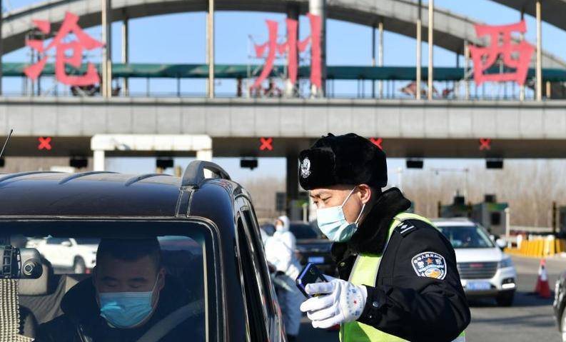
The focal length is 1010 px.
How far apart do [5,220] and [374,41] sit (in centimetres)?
4930

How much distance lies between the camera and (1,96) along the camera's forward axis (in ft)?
119

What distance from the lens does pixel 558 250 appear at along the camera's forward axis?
45048 millimetres

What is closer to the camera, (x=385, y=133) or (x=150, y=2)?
(x=385, y=133)

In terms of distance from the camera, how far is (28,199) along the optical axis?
10.9 ft

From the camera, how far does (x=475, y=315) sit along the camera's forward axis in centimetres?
1778

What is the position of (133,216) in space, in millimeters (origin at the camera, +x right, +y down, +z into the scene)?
(-480, 147, 3258)

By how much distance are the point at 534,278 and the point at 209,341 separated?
26.6 meters

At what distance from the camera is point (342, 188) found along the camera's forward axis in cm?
358

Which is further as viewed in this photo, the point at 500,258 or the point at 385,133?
the point at 385,133

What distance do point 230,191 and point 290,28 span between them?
34216 millimetres

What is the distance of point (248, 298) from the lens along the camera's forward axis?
11.5ft

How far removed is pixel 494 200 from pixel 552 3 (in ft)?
64.2

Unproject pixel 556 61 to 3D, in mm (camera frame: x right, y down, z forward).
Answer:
(14387, -5747, 53224)

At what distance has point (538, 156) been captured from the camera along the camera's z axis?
158 ft

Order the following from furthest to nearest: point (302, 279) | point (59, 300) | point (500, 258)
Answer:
point (500, 258) > point (59, 300) > point (302, 279)

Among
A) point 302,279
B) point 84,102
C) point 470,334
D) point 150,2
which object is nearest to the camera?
point 302,279

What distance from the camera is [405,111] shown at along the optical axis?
37263 millimetres

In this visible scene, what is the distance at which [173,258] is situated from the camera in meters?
3.39

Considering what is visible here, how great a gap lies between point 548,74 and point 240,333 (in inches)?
1867

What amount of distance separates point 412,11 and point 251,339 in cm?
4719

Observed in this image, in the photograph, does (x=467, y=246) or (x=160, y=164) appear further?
(x=160, y=164)

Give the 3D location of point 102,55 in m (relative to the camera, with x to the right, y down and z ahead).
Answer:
(-6.79, -4.35, 38.09)
